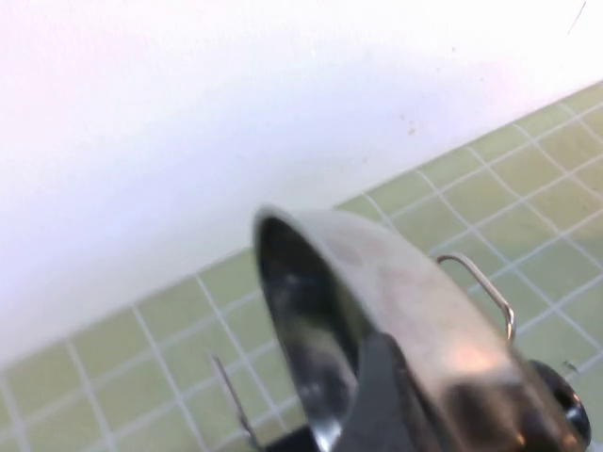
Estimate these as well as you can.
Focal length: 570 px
the point at <87, 424> depth	40.5 cm
the point at <91, 174> depth value	34.9 cm
the point at <452, 106> observed depth	46.6 cm
greater camera distance (the point at <566, 15>, the point at <521, 392>)	the point at <566, 15>
lens-to-point at <250, 139> distance	38.7 cm
the point at <556, 251> z-depth	44.3 cm
